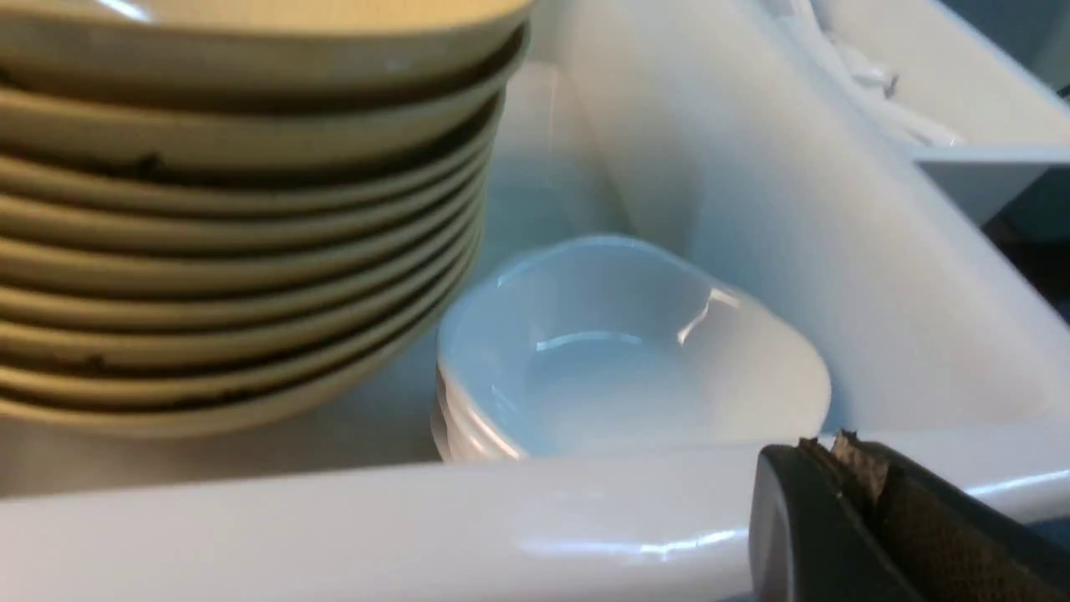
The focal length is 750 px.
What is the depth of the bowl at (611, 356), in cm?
29.3
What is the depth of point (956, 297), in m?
0.237
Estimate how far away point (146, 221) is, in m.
0.181
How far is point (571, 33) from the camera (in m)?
0.574
